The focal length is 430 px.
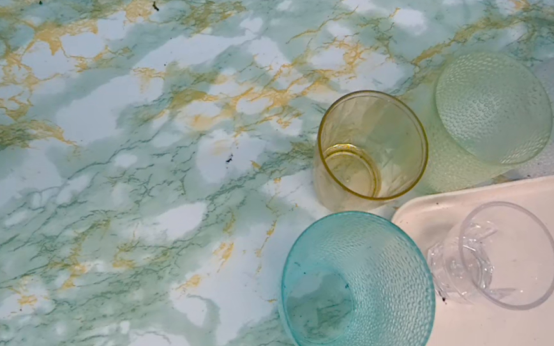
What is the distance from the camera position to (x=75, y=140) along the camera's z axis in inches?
13.69

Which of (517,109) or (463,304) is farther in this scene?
(463,304)

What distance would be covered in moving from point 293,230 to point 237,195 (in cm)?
5.2

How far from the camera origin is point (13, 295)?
0.307 metres

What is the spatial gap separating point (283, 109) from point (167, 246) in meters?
0.146

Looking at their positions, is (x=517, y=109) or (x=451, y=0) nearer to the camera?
(x=517, y=109)

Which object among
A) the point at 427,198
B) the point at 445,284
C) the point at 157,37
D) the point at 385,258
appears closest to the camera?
the point at 385,258

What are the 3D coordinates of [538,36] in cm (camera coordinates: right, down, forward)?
(24.8, -12.2, 42.5)

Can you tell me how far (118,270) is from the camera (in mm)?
320

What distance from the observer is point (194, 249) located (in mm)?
331

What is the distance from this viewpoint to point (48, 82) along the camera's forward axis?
361 millimetres

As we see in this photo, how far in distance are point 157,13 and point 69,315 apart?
0.254 meters

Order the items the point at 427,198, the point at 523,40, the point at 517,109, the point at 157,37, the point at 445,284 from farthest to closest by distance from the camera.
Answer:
the point at 523,40, the point at 157,37, the point at 427,198, the point at 445,284, the point at 517,109

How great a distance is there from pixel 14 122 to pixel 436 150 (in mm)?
329

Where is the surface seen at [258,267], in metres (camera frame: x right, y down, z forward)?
(-0.014, 0.068, 0.332)

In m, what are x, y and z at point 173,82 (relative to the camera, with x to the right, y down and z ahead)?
(-0.090, -0.074, 0.373)

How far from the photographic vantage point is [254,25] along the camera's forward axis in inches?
15.69

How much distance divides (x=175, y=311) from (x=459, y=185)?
22.7 cm

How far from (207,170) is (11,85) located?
0.183m

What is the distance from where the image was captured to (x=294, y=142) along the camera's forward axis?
367 mm

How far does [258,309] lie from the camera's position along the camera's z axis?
1.057ft

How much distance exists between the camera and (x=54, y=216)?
0.328 metres
